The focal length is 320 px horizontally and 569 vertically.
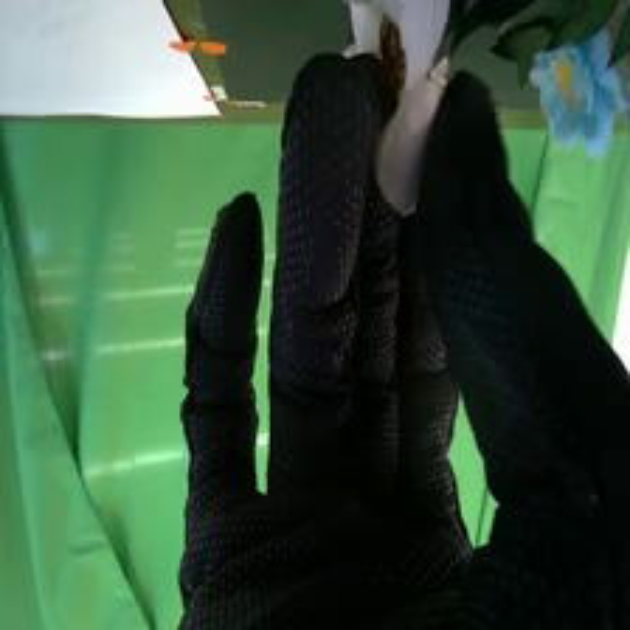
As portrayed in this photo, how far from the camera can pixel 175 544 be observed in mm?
949

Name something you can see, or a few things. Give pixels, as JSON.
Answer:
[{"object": "white flower", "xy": [409, 142]}]
